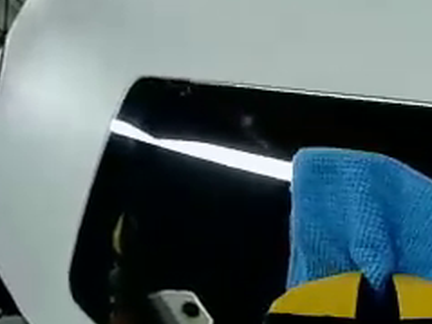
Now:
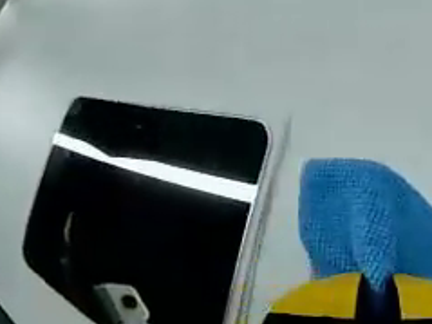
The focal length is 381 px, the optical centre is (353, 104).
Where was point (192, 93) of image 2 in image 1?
[331, 71]
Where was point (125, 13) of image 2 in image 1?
out of view
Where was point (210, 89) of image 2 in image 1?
[362, 66]
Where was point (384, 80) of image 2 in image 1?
out of view
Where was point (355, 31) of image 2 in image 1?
out of view
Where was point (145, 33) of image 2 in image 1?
out of view
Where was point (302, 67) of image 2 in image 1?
out of view
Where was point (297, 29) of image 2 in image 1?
out of view
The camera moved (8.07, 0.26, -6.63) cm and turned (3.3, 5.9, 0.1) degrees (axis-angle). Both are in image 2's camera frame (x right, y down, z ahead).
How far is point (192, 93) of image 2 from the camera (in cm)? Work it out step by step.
Match in image 1: (331, 71)
Lens distortion: too large to triangulate
Estimated depth ≈ 24.2 cm
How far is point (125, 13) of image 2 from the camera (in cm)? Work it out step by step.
Match in image 1: out of view, so can't triangulate
Estimated depth ≈ 32.0 cm
